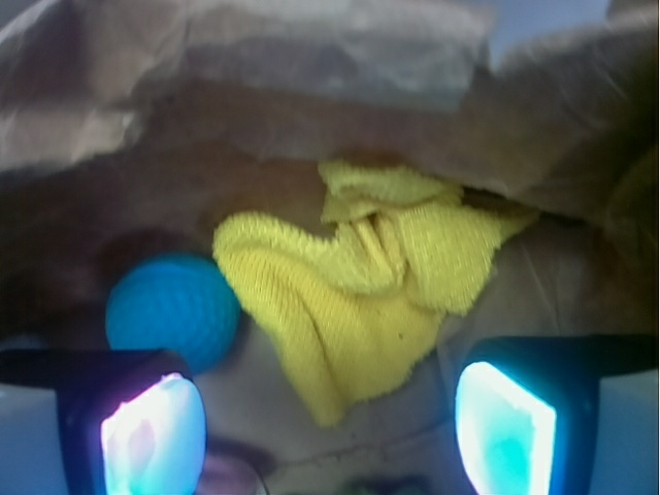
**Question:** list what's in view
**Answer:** A cloth, a textured ball, crumpled brown paper-like material and two glowing gripper fingers.

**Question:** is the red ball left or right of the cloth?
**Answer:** left, but the ball is blue

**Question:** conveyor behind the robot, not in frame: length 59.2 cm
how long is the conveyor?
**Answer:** The conveyor is 59.2 cm long.

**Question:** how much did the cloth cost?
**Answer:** can't tell from a photo

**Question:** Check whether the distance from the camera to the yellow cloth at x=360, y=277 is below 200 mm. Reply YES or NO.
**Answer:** YES

